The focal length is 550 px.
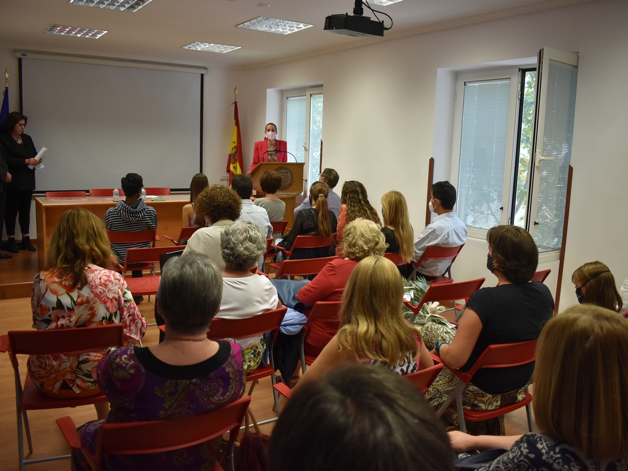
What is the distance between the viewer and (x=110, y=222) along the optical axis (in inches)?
197

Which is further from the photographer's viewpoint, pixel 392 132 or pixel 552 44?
pixel 392 132

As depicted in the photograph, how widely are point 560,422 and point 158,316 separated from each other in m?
2.40

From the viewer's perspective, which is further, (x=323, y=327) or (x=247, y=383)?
(x=247, y=383)

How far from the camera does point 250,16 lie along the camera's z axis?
636cm

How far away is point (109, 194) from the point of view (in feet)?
24.3

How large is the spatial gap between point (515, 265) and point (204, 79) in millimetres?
9047

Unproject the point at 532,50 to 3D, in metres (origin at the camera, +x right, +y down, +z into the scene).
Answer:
(2.18, -1.85, 5.45)

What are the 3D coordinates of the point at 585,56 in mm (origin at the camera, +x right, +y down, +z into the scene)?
(2465, -1627, 4936)

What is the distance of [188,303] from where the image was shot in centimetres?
184

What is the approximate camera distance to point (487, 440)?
5.29 ft

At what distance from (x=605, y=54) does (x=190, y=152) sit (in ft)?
24.8

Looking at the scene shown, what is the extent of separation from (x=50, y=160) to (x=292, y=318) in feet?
25.0

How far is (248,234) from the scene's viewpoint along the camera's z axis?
111 inches

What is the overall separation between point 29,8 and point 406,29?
438 centimetres

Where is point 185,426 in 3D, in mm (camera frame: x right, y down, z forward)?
(-389, 579, 1678)

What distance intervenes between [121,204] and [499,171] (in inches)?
162

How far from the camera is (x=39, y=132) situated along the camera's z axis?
9028mm

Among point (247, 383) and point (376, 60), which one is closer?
point (247, 383)

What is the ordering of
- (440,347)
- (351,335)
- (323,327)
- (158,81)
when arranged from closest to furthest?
(351,335)
(440,347)
(323,327)
(158,81)

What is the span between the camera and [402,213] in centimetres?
444

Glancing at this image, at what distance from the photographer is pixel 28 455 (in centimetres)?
286

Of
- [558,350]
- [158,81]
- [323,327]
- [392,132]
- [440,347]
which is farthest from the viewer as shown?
[158,81]
